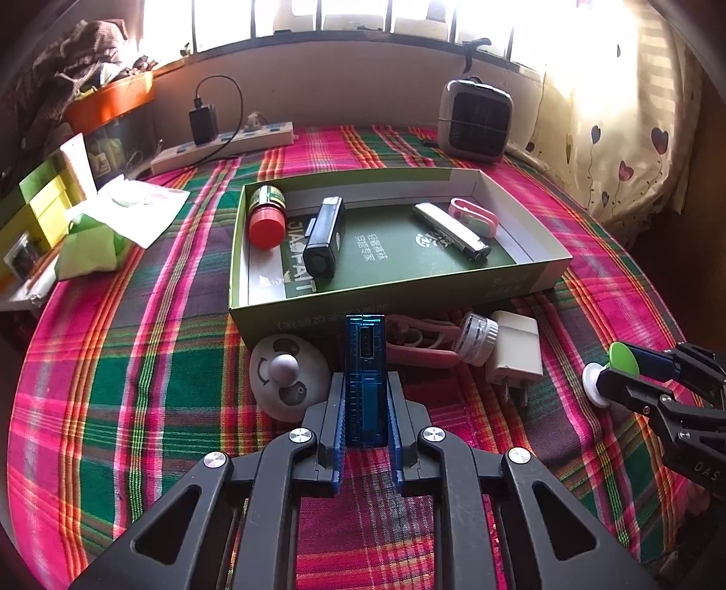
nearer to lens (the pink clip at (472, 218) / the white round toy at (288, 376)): the white round toy
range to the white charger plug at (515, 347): 5 inches
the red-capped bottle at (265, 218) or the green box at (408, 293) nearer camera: the green box
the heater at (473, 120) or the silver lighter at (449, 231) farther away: the heater
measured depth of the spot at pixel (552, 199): 13 inches
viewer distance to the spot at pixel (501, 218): 10 inches
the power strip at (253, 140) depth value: 14 inches
